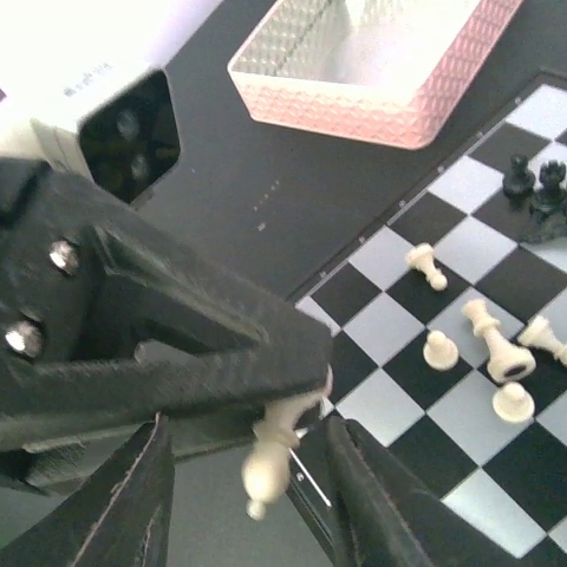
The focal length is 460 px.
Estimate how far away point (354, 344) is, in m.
0.252
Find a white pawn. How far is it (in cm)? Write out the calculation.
Location: (421, 259)
Edge pixels: (413, 249), (447, 284)
Apparent size = sqrt((447 - 413)**2 + (284 - 249)**2) = 49 px
Real size ~ 2.5 cm
Distance = focal length * real size / apparent size = 460 * 2.5 / 49 = 23.5 cm
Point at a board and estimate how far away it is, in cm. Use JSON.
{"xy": [533, 483], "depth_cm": 18.8}
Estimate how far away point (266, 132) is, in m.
0.398
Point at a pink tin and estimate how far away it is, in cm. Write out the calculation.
Location: (376, 71)
Edge pixels: (229, 74), (475, 74)
Apparent size = 475 - 229 = 246 px
Real size ~ 18.2 cm
Distance = focal length * real size / apparent size = 460 * 18.2 / 246 = 34.0 cm
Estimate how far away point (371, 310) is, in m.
0.257
